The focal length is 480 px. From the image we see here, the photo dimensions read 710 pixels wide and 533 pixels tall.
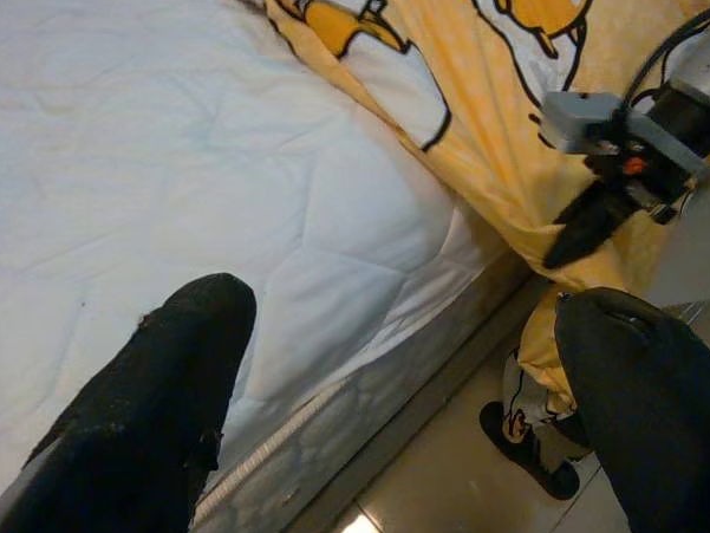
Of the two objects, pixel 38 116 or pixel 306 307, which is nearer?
pixel 306 307

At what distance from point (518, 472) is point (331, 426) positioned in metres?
0.532

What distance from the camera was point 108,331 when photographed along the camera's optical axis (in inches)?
12.73

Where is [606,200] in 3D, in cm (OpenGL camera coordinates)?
(16.7, 4.4, -31.4)

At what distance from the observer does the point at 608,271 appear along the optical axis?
0.354m

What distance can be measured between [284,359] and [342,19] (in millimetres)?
279

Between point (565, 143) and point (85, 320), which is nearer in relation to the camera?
point (565, 143)

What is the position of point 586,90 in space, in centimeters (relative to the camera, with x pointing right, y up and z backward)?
(20.3, 15.4, -41.5)

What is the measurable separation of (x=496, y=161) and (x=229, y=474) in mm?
318

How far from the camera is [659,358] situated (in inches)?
2.82

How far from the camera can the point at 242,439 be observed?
0.336 m

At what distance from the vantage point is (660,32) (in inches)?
17.29

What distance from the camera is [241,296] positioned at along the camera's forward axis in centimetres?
9.4

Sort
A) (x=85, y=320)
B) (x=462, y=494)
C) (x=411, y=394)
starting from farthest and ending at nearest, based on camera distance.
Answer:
(x=462, y=494), (x=411, y=394), (x=85, y=320)

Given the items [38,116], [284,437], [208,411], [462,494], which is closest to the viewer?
[208,411]

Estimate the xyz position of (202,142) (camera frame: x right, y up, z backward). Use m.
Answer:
(-0.126, 0.102, -0.398)

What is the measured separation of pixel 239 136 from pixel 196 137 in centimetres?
3.7

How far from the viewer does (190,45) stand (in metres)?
0.462

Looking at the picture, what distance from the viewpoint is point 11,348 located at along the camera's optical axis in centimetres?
31.9

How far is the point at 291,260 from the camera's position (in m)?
0.350

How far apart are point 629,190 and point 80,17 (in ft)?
1.797

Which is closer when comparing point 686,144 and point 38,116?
point 686,144

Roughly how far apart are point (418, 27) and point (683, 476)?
1.395 feet
